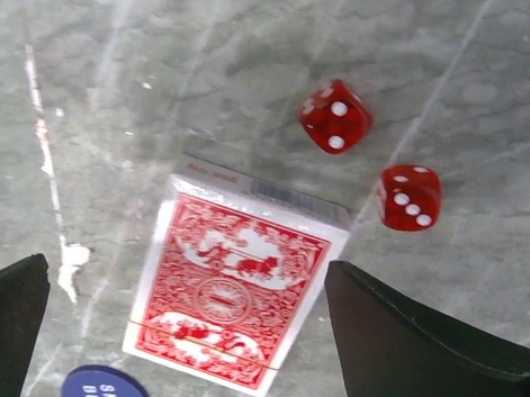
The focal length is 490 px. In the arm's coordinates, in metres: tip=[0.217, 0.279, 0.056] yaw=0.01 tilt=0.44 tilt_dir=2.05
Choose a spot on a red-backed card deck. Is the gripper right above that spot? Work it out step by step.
Red-backed card deck: at (249, 237)
Spot straight below the gripper: (204, 224)
Gap right in the picture: about 0.016 m
Gap up in the picture: about -0.004 m
Picture right, in the arm's axes = (cos(yaw), sin(yaw)) = (cos(0.01), sin(0.01)) = (1.000, 0.010)
Picture up, in the arm's axes = (-sin(yaw), cos(yaw)) = (-0.010, 1.000)
Move = gap right * picture right + gap up * picture up = 0.016 * (1.000, 0.010) + (-0.004) * (-0.010, 1.000) = (0.016, -0.004) m
New position = tip + move = (0.217, 0.279) + (0.016, -0.004) = (0.233, 0.275) m
Distance to move = sqrt(0.016^2 + (-0.004)^2) = 0.016 m
Lined up (within 0.02 m)? 0.016 < 0.02, so yes
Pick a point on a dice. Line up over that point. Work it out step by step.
Dice: at (335, 118)
Spot straight below the gripper: (204, 224)
Gap right in the picture: about 0.041 m
Gap up in the picture: about 0.041 m
Picture right, in the arm's axes = (cos(yaw), sin(yaw)) = (cos(0.01), sin(0.01)) = (1.000, 0.010)
Picture up, in the arm's axes = (-sin(yaw), cos(yaw)) = (-0.010, 1.000)
Move = gap right * picture right + gap up * picture up = 0.041 * (1.000, 0.010) + 0.041 * (-0.010, 1.000) = (0.041, 0.041) m
New position = tip + move = (0.217, 0.279) + (0.041, 0.041) = (0.258, 0.320) m
Distance to move = sqrt(0.041^2 + 0.041^2) = 0.058 m
Lined up to begin with (within 0.02 m)? 0.058 >= 0.02, so no
